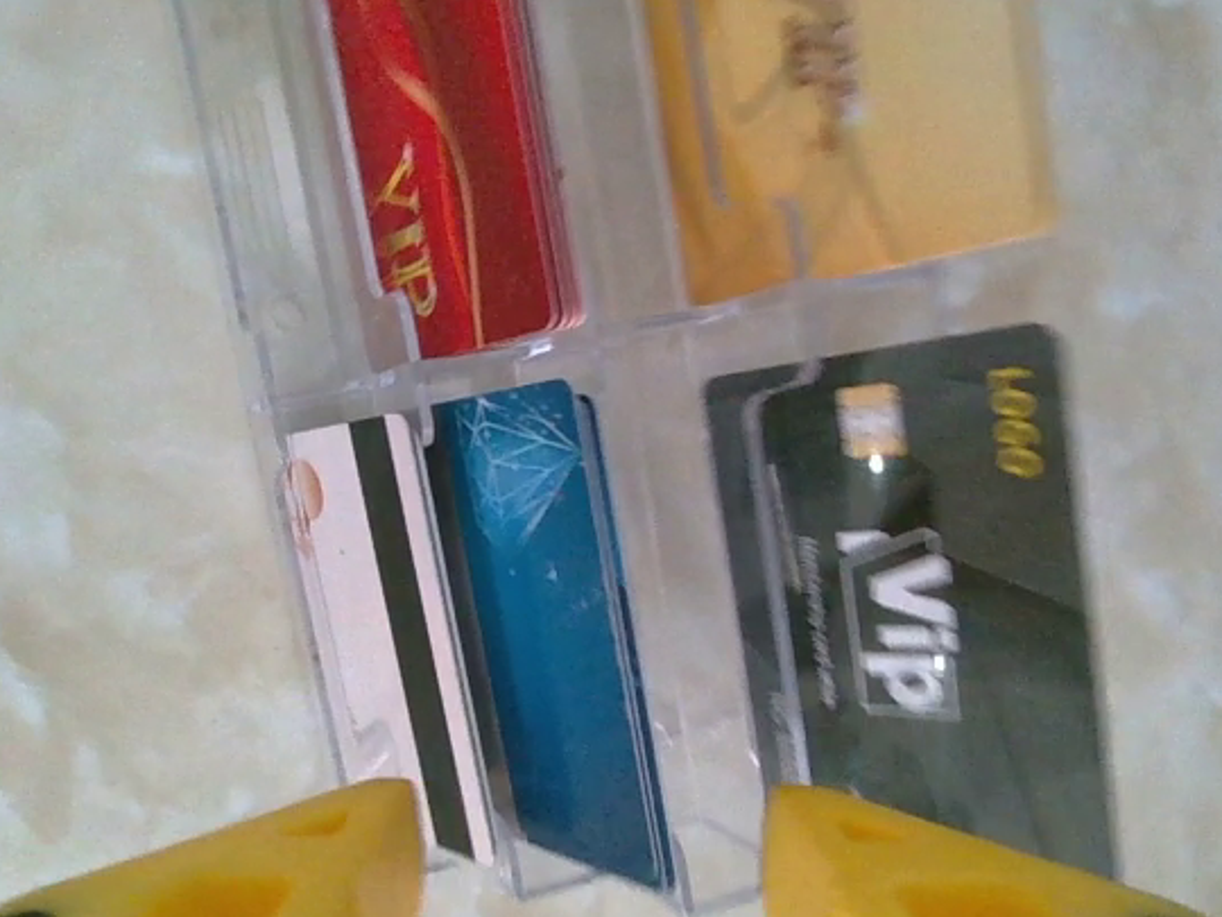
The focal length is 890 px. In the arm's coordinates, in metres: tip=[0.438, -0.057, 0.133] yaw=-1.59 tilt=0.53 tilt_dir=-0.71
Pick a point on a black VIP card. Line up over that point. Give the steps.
Black VIP card: pixel (895, 478)
Spot straight below the gripper: (456, 676)
Gap right in the picture ~ 0.054 m
Gap up in the picture ~ 0.036 m
Picture right, in the arm's axes = (cos(yaw), sin(yaw)) = (cos(-1.59), sin(-1.59)) = (-0.019, -1.000)
Picture up, in the arm's axes = (-sin(yaw), cos(yaw)) = (1.000, -0.019)
Move = gap right * picture right + gap up * picture up = 0.054 * (-0.019, -1.000) + 0.036 * (1.000, -0.019) = (0.035, -0.055) m
Goal = tip + move = (0.438, -0.057) + (0.035, -0.055) = (0.473, -0.112) m
Distance to move = sqrt(0.035**2 + (-0.055)**2) = 0.065 m
Lined up already (within 0.02 m)? 0.065 >= 0.02, so no
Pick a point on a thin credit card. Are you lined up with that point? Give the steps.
Thin credit card: pixel (517, 472)
Spot straight below the gripper: (456, 676)
Gap right in the picture ~ 0.007 m
Gap up in the picture ~ 0.037 m
Picture right, in the arm's axes = (cos(yaw), sin(yaw)) = (cos(-1.59), sin(-1.59)) = (-0.019, -1.000)
Picture up, in the arm's axes = (-sin(yaw), cos(yaw)) = (1.000, -0.019)
Move = gap right * picture right + gap up * picture up = 0.007 * (-0.019, -1.000) + 0.037 * (1.000, -0.019) = (0.037, -0.008) m
Goal = tip + move = (0.438, -0.057) + (0.037, -0.008) = (0.475, -0.065) m
Distance to move = sqrt(0.037**2 + (-0.008)**2) = 0.038 m
Lined up (within 0.02 m)? 0.038 >= 0.02, so no
